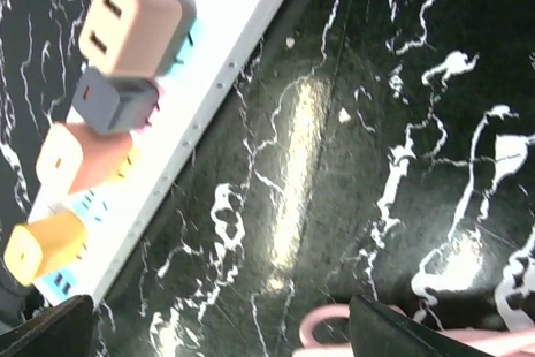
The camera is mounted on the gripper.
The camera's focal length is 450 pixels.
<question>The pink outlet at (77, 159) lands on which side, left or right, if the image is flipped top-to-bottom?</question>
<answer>Left</answer>
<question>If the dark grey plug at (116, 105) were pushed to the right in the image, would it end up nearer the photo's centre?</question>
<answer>Yes</answer>
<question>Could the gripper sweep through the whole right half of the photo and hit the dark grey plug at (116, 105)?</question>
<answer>No</answer>
